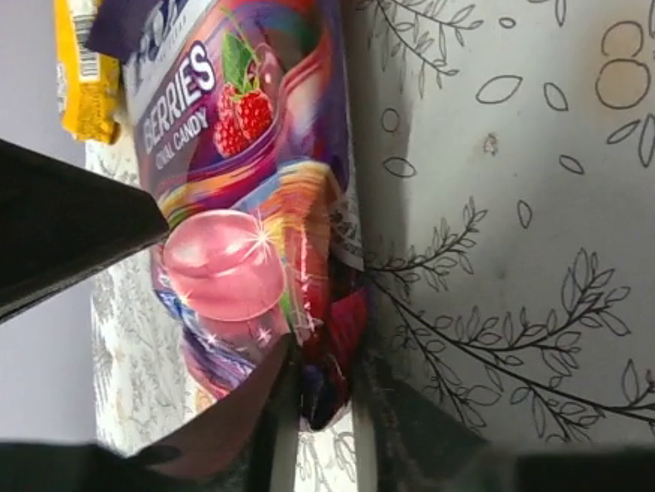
the purple packet at pixel 221,24 is the destination; in depth from the camera, the yellow packet at pixel 87,74 goes closer
Since the purple packet at pixel 221,24 won't move, the yellow packet at pixel 87,74 must go to the right in the image to meet it.
